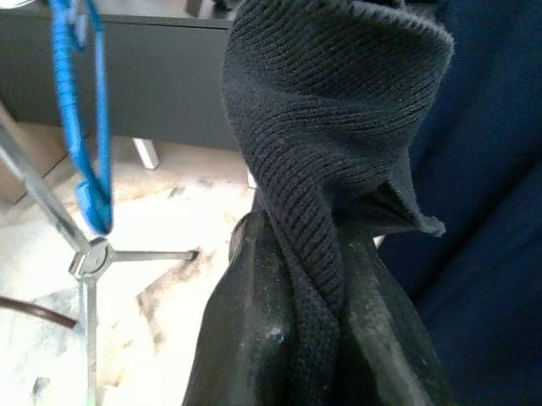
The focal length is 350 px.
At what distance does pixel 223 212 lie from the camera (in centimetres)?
100.9

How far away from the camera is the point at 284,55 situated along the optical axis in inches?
2.64

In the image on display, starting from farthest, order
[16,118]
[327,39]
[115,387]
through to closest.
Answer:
[16,118] > [115,387] > [327,39]

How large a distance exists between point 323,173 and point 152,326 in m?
0.842

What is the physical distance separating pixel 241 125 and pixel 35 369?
3.035ft

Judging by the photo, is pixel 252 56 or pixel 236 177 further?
pixel 236 177

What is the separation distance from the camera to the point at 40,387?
0.715 metres

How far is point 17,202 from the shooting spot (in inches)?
42.56

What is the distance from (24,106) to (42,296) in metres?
0.532

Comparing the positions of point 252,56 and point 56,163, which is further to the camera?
point 56,163

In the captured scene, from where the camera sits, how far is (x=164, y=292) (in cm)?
85.1

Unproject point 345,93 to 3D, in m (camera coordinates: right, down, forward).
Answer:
(0.014, -0.021, 0.067)

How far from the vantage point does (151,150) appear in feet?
3.622

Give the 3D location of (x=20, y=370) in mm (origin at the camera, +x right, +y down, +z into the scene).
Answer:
(-551, 364, 739)

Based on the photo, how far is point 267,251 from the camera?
2.53 inches

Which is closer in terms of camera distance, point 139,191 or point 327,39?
point 327,39

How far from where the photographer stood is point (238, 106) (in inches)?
2.78

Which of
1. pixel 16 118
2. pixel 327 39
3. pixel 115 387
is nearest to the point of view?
pixel 327 39

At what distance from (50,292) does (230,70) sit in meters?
0.998

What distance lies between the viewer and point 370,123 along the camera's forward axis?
67mm

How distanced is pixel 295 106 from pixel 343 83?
0.010 m

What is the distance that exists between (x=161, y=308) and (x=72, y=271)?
31.0 cm

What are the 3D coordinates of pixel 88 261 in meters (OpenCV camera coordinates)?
(-0.315, 0.100, 0.576)
